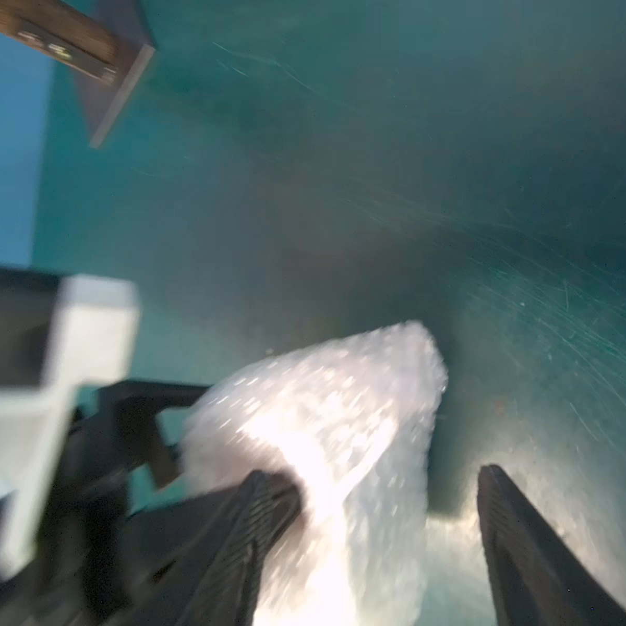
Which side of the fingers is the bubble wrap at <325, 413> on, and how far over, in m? 0.016 m to the left
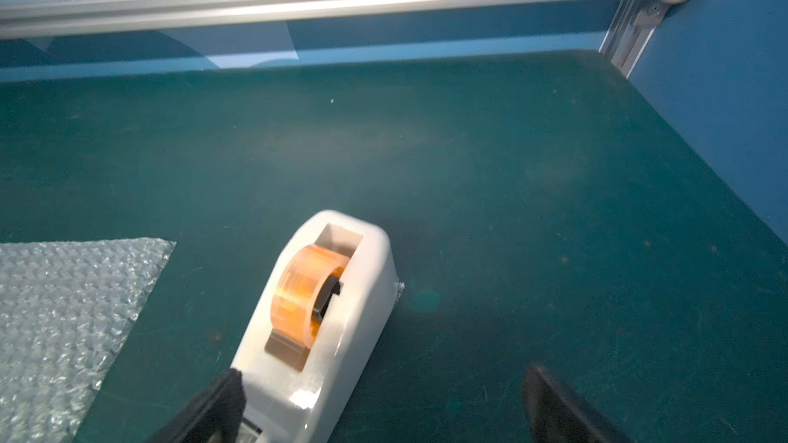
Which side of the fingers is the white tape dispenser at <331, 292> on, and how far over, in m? 0.021 m to the left
